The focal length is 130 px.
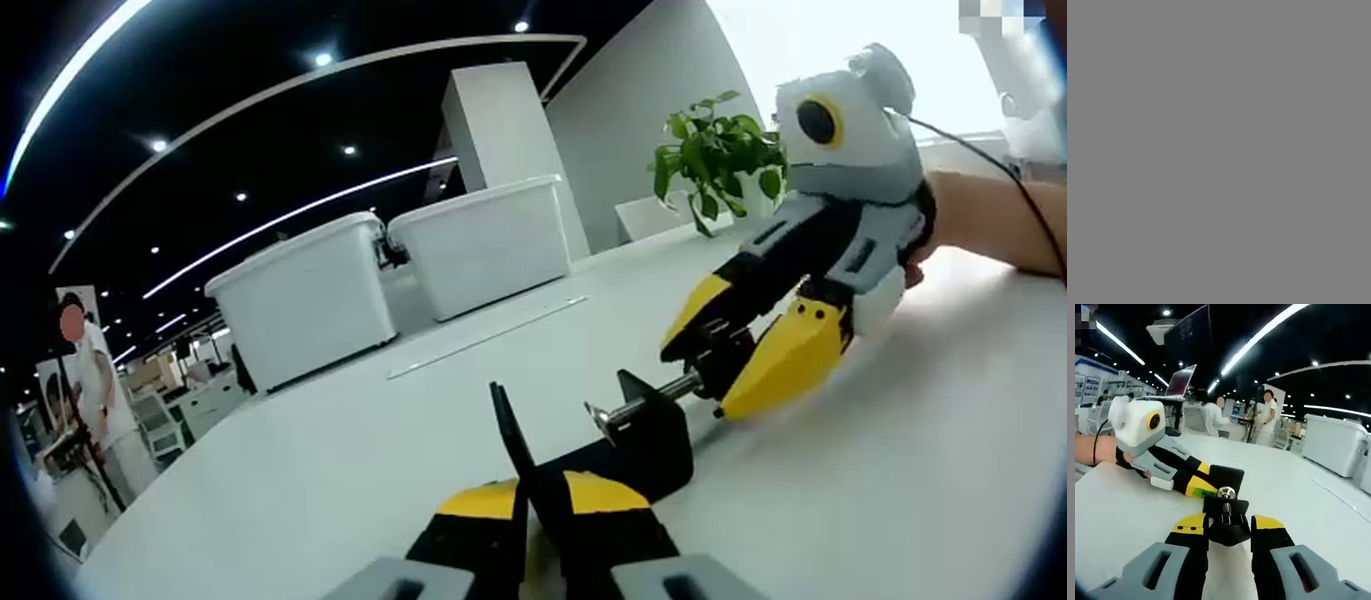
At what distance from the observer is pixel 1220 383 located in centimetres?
492.8

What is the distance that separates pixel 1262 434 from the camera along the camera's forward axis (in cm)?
208.6

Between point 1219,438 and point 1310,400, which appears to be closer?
point 1219,438

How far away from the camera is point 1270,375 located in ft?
12.538

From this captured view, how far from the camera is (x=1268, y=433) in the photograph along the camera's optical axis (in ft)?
6.859

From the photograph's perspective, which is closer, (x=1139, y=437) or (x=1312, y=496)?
(x=1139, y=437)

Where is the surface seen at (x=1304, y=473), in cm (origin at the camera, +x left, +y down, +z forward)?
(-29.7, 7.9, 41.0)

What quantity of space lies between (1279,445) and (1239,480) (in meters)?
3.483

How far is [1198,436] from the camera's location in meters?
0.629

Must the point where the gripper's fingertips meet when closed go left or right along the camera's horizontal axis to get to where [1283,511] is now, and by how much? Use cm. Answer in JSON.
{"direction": "right", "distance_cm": 7.7}

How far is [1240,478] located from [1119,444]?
17.9 cm

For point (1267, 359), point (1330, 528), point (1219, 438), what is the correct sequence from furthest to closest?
1. point (1267, 359)
2. point (1219, 438)
3. point (1330, 528)

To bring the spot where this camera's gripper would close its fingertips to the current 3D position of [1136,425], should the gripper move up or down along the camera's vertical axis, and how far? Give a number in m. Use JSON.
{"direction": "up", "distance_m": 0.087}

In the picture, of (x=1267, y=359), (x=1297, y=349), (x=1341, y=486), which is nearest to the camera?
(x=1341, y=486)

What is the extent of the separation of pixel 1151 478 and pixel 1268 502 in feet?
0.612

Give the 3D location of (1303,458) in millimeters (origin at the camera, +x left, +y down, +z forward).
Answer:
(-511, 41, 719)

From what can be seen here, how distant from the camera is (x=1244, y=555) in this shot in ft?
0.321

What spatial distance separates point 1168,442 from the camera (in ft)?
0.664

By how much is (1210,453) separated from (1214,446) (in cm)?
8.6

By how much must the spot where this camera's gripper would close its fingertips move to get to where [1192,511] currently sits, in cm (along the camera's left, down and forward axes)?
(6.0, 1.9, 2.4)

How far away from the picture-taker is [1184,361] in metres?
3.721

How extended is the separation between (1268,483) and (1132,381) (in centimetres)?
627.1

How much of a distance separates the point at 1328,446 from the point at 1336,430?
110 millimetres

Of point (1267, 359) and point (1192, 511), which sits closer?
point (1192, 511)

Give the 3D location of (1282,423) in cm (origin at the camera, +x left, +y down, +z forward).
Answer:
(-181.1, -87.6, 368.4)

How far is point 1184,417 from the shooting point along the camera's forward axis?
1.515 metres

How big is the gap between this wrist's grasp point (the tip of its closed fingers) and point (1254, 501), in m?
0.083
